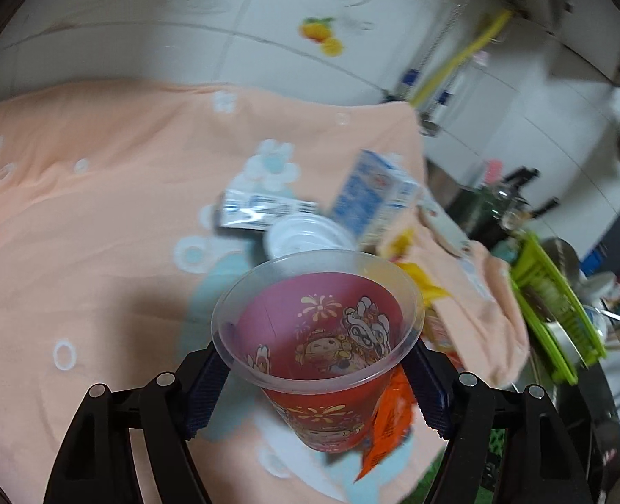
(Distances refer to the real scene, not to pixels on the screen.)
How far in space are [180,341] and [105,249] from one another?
0.13 metres

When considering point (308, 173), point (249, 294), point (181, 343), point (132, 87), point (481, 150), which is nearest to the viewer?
point (249, 294)

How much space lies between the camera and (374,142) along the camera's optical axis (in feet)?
1.58

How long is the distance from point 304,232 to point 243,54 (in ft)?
0.93

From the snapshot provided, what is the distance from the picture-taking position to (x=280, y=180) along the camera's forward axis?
0.44 metres

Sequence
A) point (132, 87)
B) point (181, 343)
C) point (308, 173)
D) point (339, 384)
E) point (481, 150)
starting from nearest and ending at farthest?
1. point (339, 384)
2. point (181, 343)
3. point (132, 87)
4. point (308, 173)
5. point (481, 150)

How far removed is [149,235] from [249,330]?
0.22 metres

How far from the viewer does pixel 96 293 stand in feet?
0.59

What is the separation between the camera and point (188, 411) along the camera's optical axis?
0.208 ft

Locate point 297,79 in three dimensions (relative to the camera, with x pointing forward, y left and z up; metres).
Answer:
(0.373, 0.023, 0.291)

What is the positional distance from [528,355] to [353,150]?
2.050 ft

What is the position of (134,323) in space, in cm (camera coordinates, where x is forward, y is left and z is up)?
(18.5, 15.4, -6.1)

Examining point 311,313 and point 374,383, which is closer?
point 374,383

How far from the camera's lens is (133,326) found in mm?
183

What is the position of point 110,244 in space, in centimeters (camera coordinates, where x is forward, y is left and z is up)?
(22.2, 21.5, 0.9)

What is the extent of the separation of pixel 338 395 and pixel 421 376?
0.03 metres

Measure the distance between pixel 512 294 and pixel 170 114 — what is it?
2.446 feet

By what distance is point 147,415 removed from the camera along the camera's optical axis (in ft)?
0.17

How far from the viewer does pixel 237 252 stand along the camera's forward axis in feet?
0.98

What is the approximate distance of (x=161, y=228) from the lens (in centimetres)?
27.1

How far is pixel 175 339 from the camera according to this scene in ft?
0.64

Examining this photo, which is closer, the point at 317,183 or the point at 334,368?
the point at 334,368

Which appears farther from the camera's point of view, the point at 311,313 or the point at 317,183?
the point at 317,183
